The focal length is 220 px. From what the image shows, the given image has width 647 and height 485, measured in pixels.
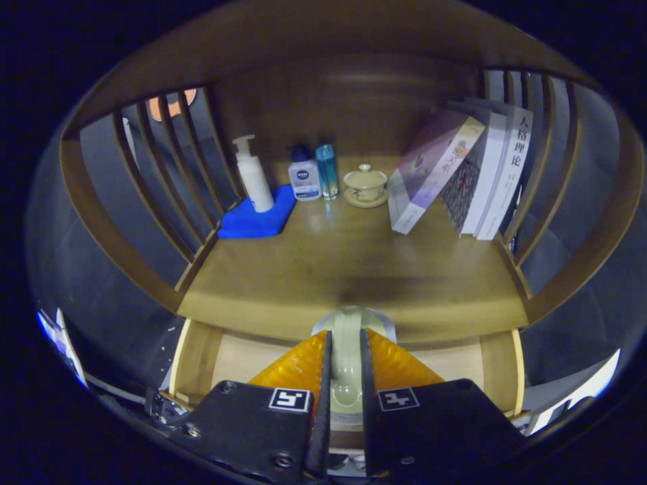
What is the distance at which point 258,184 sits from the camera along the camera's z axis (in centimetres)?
39.0

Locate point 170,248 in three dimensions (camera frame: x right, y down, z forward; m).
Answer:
(-0.277, 0.011, 0.315)

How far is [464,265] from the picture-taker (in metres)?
0.27

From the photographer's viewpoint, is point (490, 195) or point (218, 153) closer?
point (490, 195)

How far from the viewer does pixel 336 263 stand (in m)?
0.32

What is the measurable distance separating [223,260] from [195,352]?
0.644 feet

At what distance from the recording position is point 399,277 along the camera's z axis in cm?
27.5

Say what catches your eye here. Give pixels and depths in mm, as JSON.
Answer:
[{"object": "countertop", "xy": [340, 269], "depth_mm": 303}, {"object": "saucer", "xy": [366, 200], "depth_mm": 387}, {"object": "open drawer", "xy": [239, 353], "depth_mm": 324}]

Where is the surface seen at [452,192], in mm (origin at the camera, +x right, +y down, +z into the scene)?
(227, -104, 328)

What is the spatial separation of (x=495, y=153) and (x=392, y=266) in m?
0.23

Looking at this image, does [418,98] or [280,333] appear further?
[418,98]

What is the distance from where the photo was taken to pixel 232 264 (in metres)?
0.34

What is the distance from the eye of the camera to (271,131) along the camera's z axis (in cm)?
36.8

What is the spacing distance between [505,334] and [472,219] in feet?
0.69

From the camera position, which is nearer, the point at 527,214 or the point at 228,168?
the point at 527,214

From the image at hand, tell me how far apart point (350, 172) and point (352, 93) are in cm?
19.2

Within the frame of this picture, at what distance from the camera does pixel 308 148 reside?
393mm

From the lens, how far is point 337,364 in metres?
0.10
